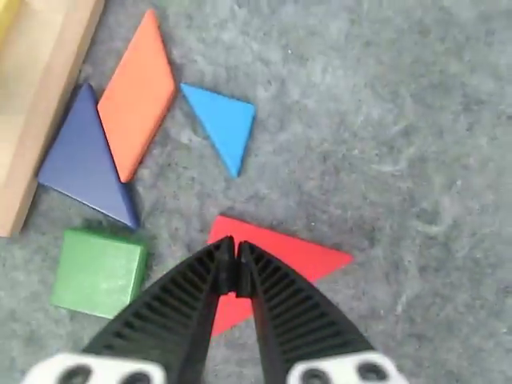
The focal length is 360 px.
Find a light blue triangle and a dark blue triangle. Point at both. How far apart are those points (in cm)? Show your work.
Light blue triangle: at (226, 118), depth ≈ 16.2 cm
Dark blue triangle: at (78, 168), depth ≈ 15.8 cm
Offset in the image plane ≈ 6.8 cm
Depth offset = 16.2 - 15.8 = 0.4 cm
Straight-line distance = √(offset in the image plane² + depth offset²) = √(6.8² + 0.4²) = 6.8 cm
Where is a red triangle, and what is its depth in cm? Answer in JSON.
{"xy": [314, 260], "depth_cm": 17.0}
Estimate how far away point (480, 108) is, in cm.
18.0
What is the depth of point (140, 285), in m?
0.17
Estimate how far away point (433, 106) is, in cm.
17.8
